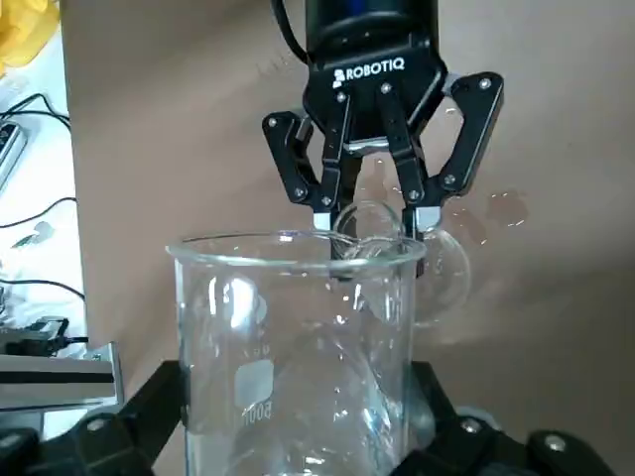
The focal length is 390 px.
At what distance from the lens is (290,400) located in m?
0.141

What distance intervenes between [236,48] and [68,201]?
32.1cm

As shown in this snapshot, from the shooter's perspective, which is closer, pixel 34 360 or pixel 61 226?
pixel 34 360

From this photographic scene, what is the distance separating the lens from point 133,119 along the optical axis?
0.551m

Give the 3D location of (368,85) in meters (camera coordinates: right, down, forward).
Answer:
(0.026, -0.082, 0.199)

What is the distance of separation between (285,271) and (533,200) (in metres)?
0.294

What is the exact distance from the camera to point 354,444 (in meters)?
0.148

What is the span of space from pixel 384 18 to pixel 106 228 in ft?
1.478

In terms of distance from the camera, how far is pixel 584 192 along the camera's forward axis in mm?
327

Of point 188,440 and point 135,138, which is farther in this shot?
point 135,138

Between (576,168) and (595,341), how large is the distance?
0.149m

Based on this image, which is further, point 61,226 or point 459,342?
point 61,226

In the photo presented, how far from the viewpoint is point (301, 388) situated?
0.142 metres

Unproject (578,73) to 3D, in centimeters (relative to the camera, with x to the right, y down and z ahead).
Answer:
(24.7, -16.1, 36.2)

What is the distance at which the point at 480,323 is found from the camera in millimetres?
321

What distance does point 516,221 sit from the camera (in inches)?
13.32

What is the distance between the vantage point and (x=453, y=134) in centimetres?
38.4

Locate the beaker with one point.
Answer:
[298,336]
